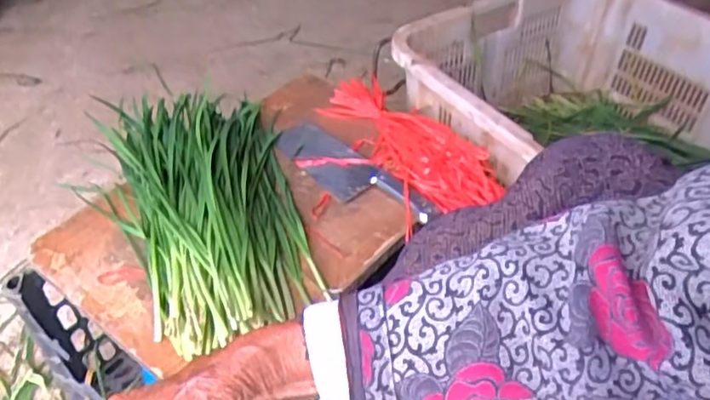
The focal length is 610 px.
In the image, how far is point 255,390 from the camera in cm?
36.5

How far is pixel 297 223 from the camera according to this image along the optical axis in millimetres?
763

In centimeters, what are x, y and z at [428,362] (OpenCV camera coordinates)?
(4.2, 9.3, 35.2)

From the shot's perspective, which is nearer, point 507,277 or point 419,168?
point 507,277

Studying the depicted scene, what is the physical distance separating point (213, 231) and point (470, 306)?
40.2cm

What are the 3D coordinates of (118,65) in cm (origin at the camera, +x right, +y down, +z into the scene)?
(-65.5, -37.2, 169.4)

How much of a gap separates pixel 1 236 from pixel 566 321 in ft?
3.91

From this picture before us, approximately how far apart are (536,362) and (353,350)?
0.10 metres

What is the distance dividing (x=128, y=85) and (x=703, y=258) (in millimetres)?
1626

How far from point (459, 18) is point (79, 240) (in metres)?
0.69

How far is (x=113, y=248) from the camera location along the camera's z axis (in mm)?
750

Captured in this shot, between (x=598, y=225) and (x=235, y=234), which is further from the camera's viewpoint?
(x=235, y=234)

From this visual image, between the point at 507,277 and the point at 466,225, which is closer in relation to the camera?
the point at 507,277

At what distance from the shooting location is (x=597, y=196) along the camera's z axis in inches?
18.89

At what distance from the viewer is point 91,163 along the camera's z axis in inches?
52.96

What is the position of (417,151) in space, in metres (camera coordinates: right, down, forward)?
(0.086, -0.066, 0.839)

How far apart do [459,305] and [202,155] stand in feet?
1.65

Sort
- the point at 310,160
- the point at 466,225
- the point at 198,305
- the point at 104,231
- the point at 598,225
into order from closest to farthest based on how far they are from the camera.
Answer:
the point at 598,225 → the point at 466,225 → the point at 198,305 → the point at 104,231 → the point at 310,160

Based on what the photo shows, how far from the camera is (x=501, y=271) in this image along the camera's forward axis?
1.178ft

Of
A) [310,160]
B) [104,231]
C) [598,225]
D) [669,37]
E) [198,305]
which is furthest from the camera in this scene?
[669,37]

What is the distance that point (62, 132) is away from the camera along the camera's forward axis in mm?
1466

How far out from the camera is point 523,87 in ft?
4.00

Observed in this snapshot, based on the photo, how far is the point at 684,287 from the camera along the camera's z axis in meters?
0.28
